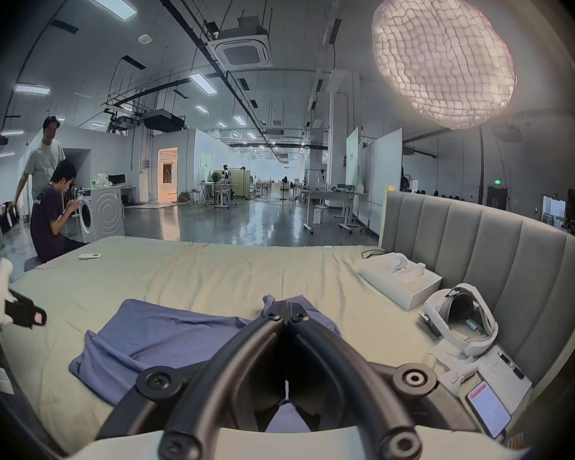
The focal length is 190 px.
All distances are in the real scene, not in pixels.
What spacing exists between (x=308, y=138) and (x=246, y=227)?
521.0cm

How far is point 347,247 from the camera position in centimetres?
106.8

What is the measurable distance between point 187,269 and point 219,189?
620.8 cm

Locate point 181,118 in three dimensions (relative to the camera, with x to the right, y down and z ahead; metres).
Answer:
(-4.338, -4.547, 5.864)

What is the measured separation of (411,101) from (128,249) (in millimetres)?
1902

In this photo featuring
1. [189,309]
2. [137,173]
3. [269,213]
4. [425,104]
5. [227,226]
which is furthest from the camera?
[137,173]

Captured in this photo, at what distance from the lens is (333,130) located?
5478mm

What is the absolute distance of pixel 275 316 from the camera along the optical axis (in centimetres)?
8.8

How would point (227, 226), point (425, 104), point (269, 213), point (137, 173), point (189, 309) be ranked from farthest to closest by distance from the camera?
point (137, 173), point (269, 213), point (227, 226), point (425, 104), point (189, 309)

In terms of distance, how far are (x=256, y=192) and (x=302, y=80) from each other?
15.040 ft

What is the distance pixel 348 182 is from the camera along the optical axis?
167.13 inches

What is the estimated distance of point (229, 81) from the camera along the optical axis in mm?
4138

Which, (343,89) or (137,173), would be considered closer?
(343,89)

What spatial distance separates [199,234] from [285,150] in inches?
205.83

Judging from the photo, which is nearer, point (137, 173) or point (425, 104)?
point (425, 104)

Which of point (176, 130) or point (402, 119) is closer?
point (402, 119)

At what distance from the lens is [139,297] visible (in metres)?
0.46

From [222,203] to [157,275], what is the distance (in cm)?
549.5

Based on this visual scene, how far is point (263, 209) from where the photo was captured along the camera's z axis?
17.986ft

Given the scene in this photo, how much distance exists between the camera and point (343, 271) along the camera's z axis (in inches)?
30.11

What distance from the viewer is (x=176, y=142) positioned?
20.050 feet

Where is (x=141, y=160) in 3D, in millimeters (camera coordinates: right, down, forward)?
(-5879, -2780, 5602)

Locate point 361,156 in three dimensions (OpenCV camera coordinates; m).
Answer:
(1.684, -1.637, 3.771)
